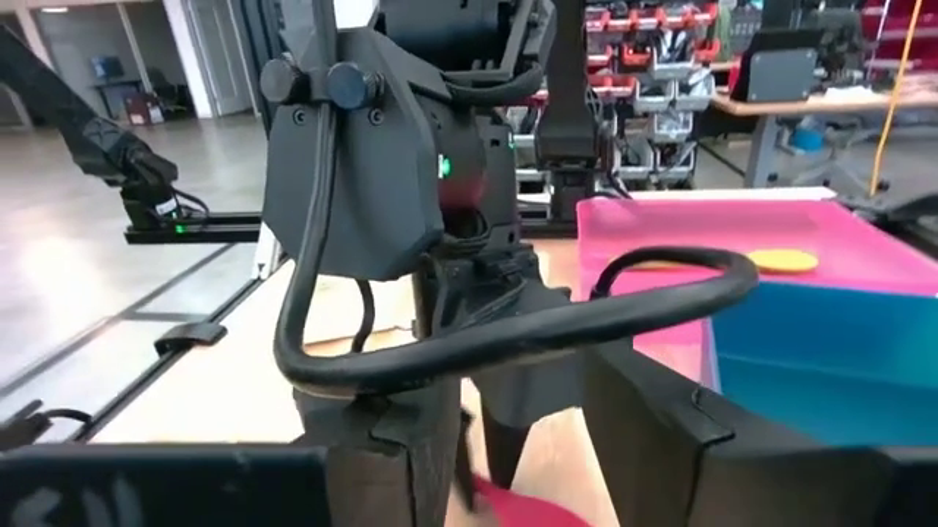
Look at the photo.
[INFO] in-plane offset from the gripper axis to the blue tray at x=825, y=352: 23.9cm to the right; 11.8cm down
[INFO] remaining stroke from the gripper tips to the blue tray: 19.5cm
